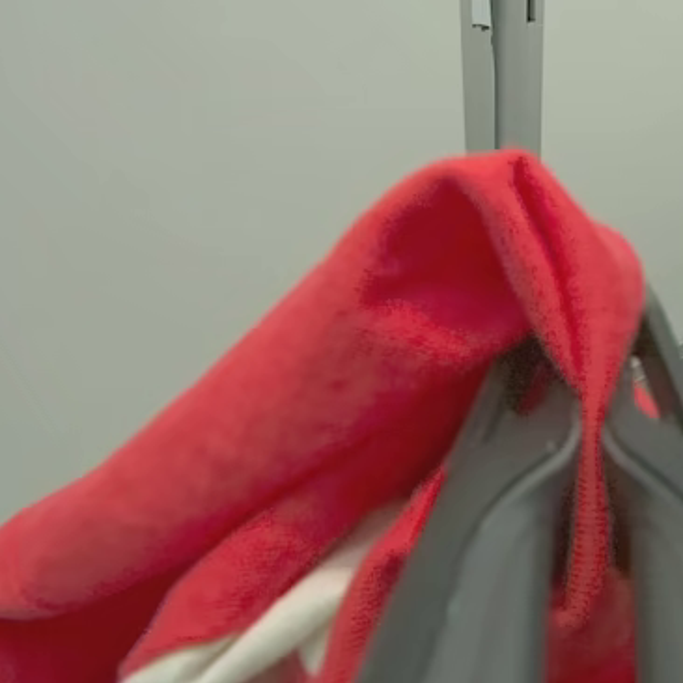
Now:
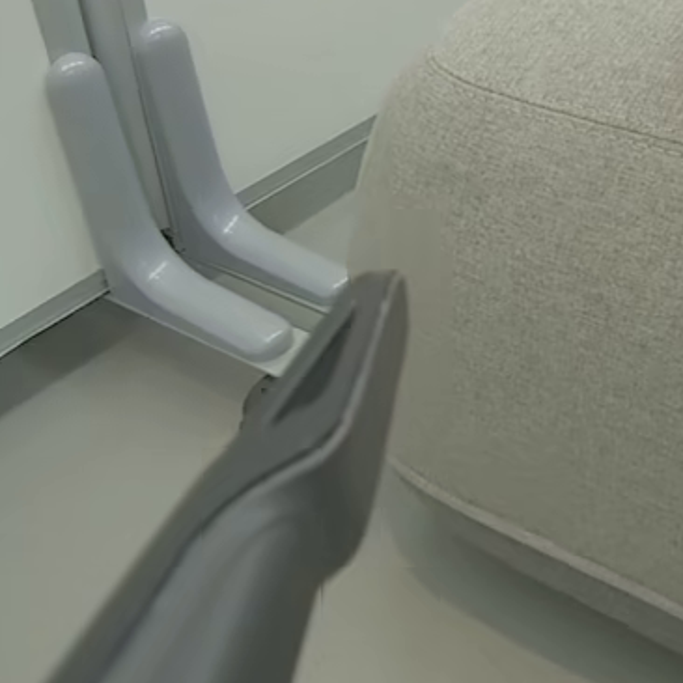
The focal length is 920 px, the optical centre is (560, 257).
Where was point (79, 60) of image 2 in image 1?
hidden
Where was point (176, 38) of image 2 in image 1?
hidden
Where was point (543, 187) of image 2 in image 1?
out of view
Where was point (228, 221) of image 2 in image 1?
hidden
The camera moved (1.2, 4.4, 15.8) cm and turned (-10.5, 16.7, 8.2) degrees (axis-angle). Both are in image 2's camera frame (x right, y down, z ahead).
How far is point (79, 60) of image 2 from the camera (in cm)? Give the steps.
In image 1: hidden, so can't triangulate
Depth by eye ≈ 58.3 cm
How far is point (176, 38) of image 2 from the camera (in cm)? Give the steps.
In image 1: hidden, so can't triangulate
Depth by eye ≈ 64.2 cm
